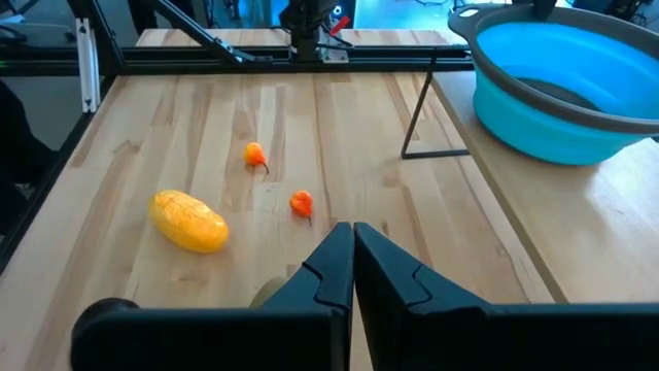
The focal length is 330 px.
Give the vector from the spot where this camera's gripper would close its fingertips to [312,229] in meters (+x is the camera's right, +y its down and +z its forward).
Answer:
(-0.029, 0.039, 0.321)

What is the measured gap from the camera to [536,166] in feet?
1.022

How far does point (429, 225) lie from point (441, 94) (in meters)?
0.167

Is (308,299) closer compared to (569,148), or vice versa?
(308,299)

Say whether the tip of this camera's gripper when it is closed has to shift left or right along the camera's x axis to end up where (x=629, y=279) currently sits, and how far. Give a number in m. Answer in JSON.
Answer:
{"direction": "right", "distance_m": 0.208}

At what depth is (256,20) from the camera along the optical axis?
2659 mm

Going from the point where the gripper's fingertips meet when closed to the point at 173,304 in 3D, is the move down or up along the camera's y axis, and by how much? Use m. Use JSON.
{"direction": "down", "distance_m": 0.111}

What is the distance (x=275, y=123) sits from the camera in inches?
22.15

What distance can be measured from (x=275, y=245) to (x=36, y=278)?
0.265 m

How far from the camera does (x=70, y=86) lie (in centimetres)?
60.5

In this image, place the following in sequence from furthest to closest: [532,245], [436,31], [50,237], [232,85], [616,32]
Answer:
[436,31]
[232,85]
[50,237]
[616,32]
[532,245]

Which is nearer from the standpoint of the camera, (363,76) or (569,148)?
(569,148)

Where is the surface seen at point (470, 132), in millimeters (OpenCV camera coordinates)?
(145, -52, 341)

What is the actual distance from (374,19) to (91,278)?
2898 millimetres

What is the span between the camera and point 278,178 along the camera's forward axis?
48.4 cm

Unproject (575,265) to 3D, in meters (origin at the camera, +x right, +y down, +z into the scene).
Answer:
(0.184, 0.060, 0.247)

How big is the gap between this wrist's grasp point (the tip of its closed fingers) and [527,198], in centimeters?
24.0

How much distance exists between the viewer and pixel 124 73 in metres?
0.631

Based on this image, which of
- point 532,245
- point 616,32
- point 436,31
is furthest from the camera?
point 436,31

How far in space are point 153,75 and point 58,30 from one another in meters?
2.221

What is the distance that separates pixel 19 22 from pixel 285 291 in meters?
3.135

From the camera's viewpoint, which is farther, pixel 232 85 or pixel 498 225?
pixel 232 85

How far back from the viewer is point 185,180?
1.551ft

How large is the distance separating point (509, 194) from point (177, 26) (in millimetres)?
575

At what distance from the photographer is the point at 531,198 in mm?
287

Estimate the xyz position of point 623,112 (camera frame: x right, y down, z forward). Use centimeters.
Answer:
(29.3, -7.0, 32.9)

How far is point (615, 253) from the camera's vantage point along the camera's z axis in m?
0.255
